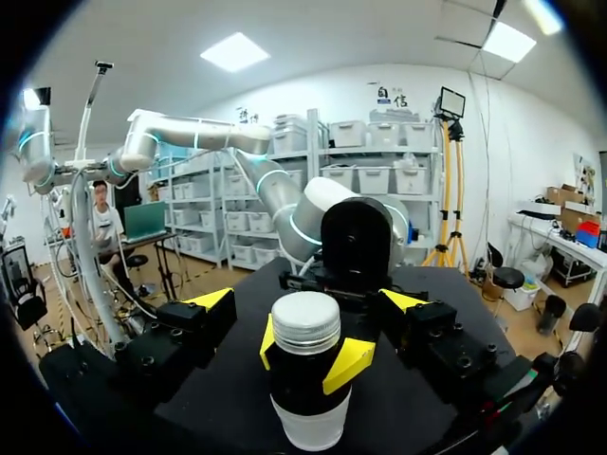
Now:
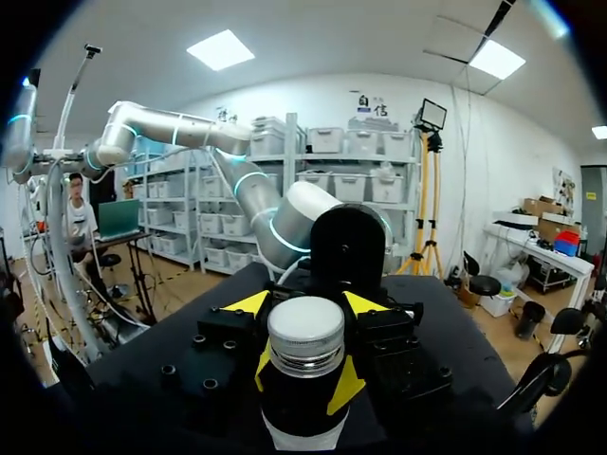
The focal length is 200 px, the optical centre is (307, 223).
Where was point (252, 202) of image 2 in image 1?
[274, 199]
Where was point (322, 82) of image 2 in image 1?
[339, 76]
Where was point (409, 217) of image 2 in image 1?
[434, 208]
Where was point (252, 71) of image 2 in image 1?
[269, 70]
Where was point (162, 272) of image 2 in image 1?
[189, 270]
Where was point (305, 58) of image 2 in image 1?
[320, 53]
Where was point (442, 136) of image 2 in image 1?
[463, 124]
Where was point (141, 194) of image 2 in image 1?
[167, 196]
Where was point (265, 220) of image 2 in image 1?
[285, 216]
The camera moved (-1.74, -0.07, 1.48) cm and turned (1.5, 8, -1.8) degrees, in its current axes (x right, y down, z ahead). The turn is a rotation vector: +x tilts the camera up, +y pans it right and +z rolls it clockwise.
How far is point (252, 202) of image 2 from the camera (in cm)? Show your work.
Match in image 1: (274, 199)
Lens distortion: small
With the camera's turn undone = (274, 199) rotated by (-1.5, -8, 1.8) degrees = (245, 202)
Disparity in x = 245 − 252 = -7 px, too small to triangulate
Estimated depth ≈ 43.1 cm
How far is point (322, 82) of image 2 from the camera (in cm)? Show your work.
Match in image 1: (339, 76)
Lens distortion: too large to triangulate
Estimated depth ≈ 201.7 cm
